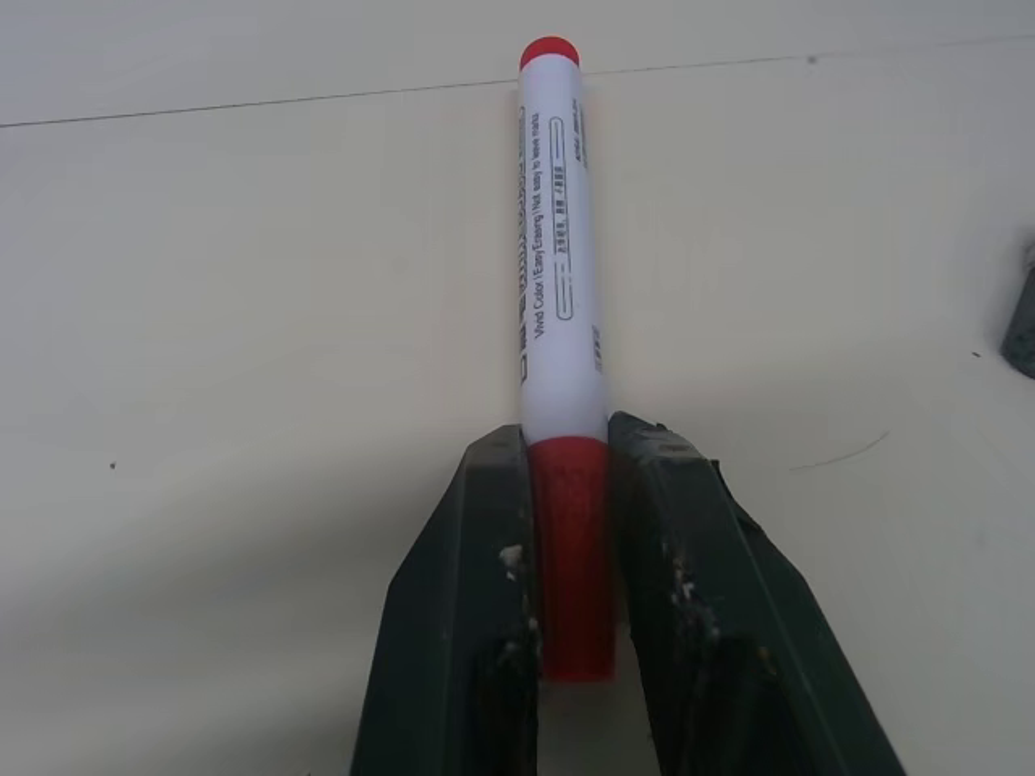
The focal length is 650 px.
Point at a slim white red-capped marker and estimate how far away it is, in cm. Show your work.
Location: (561, 371)
Opposite edges: (521, 360), (600, 358)
Apparent size = √((600 - 521)² + (360 - 358)²) = 79 px
Physical size ≈ 1.3 cm
Depth = focal length × physical size / apparent size = 650 × 1.3 / 79 = 10.7 cm
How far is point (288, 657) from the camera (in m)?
0.085
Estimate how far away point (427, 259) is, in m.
0.120
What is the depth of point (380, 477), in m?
0.098
